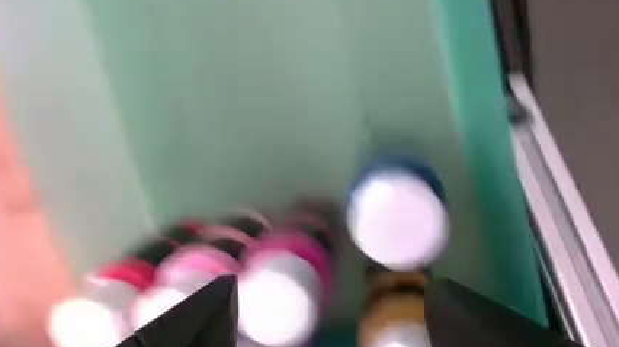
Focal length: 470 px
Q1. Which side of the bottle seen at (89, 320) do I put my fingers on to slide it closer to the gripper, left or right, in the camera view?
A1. left

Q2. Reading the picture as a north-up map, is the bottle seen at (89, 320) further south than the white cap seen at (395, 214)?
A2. yes

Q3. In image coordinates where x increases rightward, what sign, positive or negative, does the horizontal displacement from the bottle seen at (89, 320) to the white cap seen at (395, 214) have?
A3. positive

